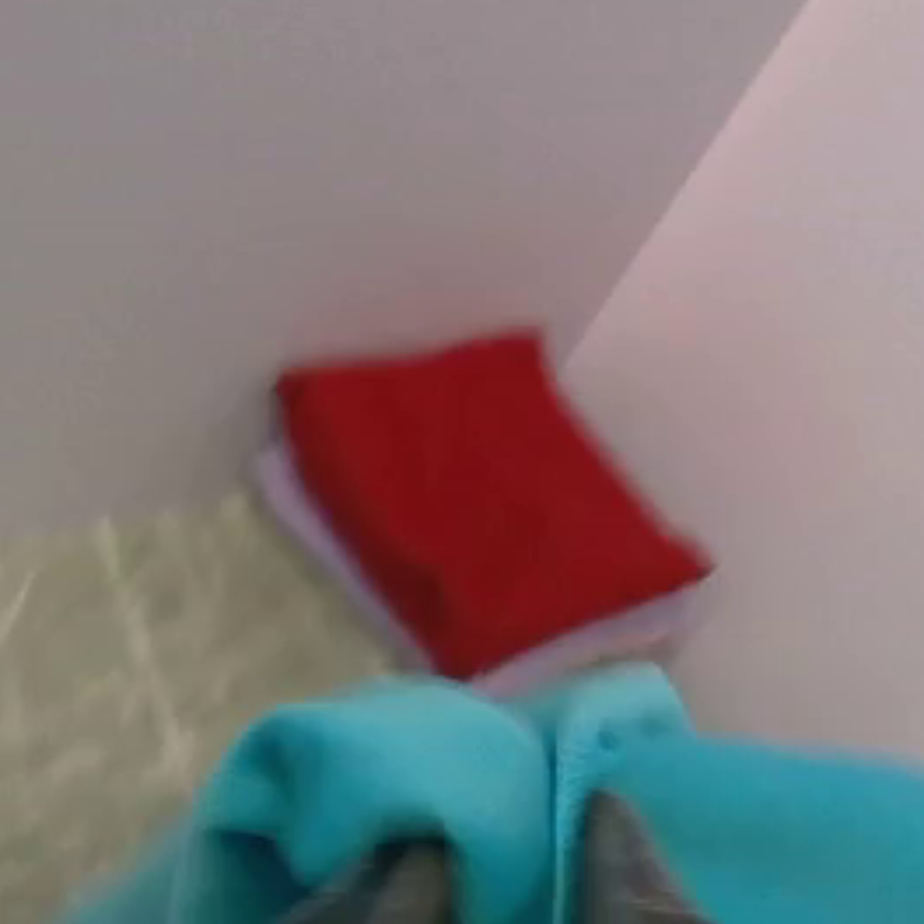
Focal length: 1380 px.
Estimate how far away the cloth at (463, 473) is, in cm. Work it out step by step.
True span ≈ 20.5 cm
Edge pixels: (380, 362), (577, 626)
Span in pixels = √((577 − 380)² + (626 − 362)²) = 329 px
Depth = focal length × true span / span in pixels = 1380 × 20.5 / 329 = 86.0 cm
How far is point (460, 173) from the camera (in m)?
0.745
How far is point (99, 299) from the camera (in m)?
0.646
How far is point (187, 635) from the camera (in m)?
0.822
